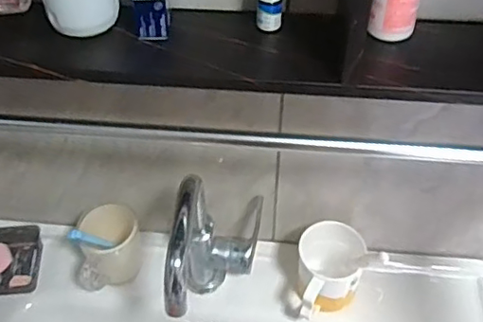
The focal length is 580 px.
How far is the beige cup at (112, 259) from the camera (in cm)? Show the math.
Edge pixels: (110, 203), (110, 286)
Physical size ~ 11.7 cm
Size in the image = 286 - 203 = 83 px
Depth = focal length * physical size / size in the image = 580 * 11.7 / 83 = 81.8 cm
